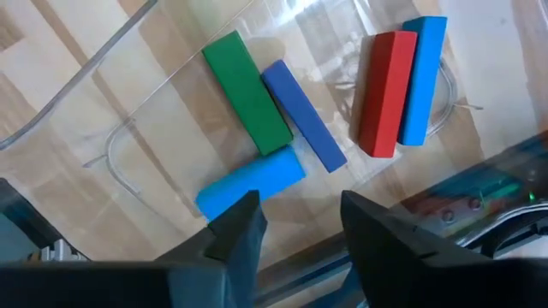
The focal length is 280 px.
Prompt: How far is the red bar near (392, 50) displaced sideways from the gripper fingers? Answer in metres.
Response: 0.053 m right

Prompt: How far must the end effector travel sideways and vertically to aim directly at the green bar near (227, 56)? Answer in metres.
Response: 0.040 m left / 0.054 m up

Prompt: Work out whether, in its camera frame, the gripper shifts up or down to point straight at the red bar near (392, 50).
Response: Up

